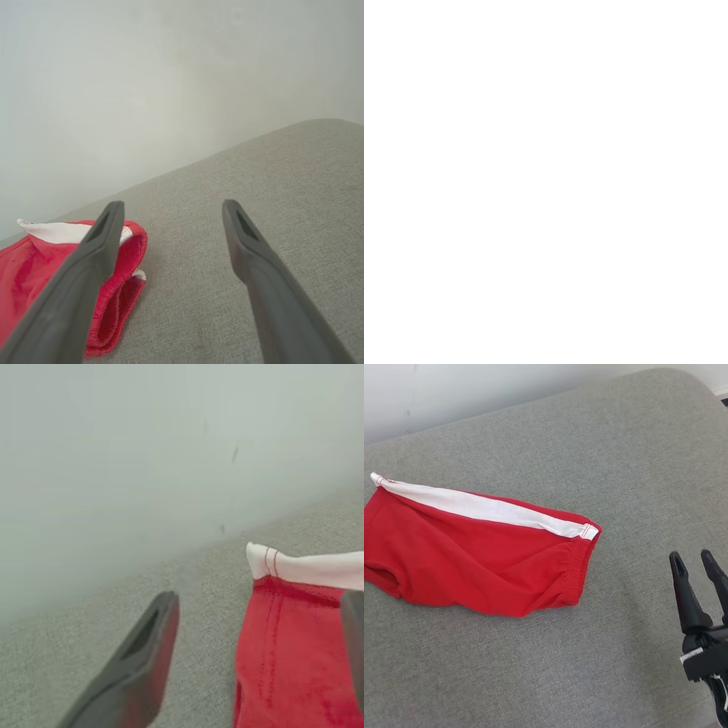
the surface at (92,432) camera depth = 35.6 centimetres
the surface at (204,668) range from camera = 19.2 centimetres
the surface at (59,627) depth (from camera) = 23.9 centimetres
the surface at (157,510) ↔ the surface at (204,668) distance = 24.2 centimetres
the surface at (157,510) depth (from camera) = 41.4 centimetres
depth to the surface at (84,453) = 36.0 centimetres
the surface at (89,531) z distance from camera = 39.2 centimetres
